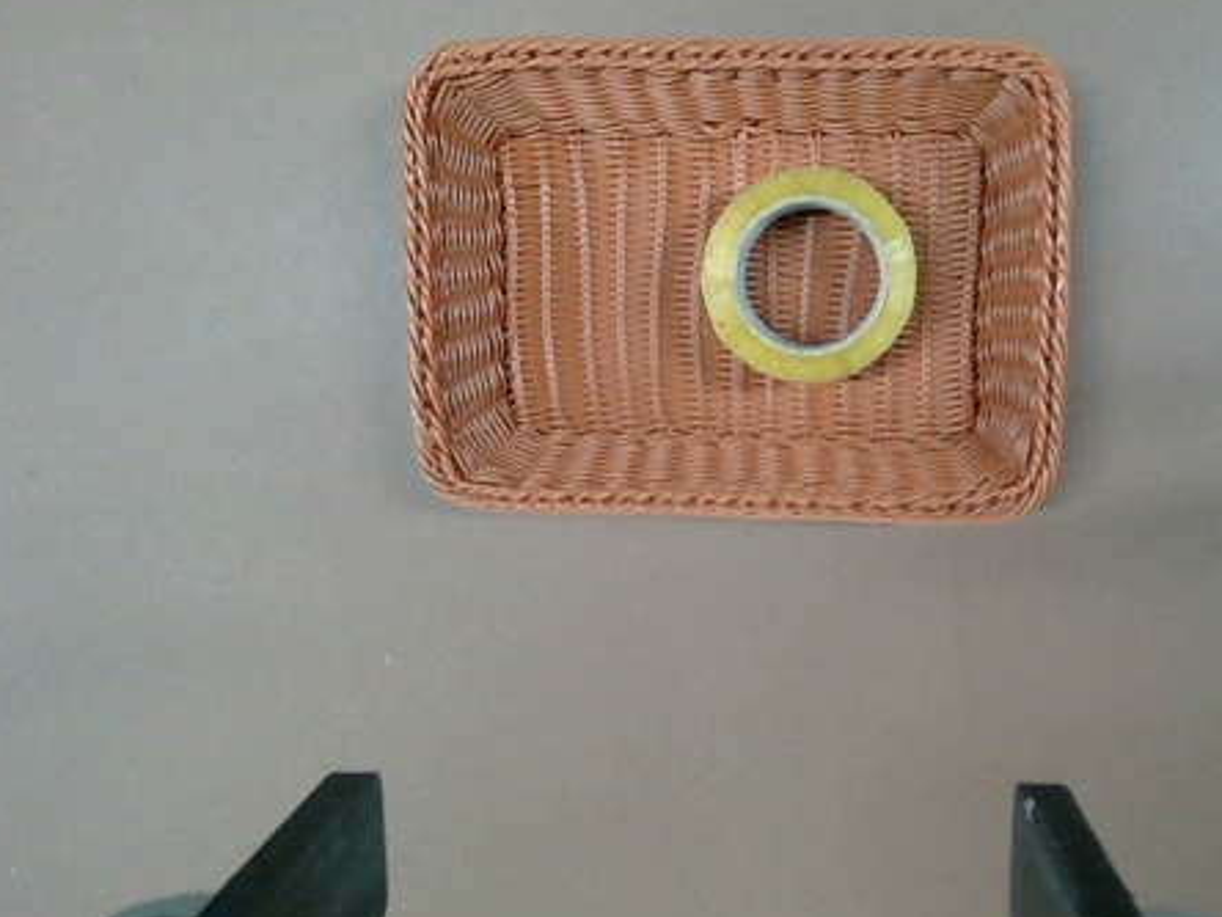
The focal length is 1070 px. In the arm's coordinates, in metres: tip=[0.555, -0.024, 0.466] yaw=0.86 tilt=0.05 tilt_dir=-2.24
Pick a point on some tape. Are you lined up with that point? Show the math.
Tape: at (780, 194)
Where the gripper would land: (791, 482)
Error right in the picture ≈ -0.002 m
Error up in the picture ≈ 0.153 m
Picture right, in the arm's axes = (cos(yaw), sin(yaw)) = (cos(0.86), sin(0.86)) = (0.652, 0.758)
Picture up, in the arm's axes = (-sin(yaw), cos(yaw)) = (-0.758, 0.652)
Move = error right * picture right + error up * picture up = -0.002 * (0.652, 0.758) + 0.153 * (-0.758, 0.652) = (-0.117, 0.098) m
Goal = tip + move = (0.555, -0.024) + (-0.117, 0.098) = (0.438, 0.074) m
Distance to move = sqrt((-0.117)^2 + 0.098^2) = 0.153 m
Lined up (within 0.02 m)? 0.153 >= 0.02, so no
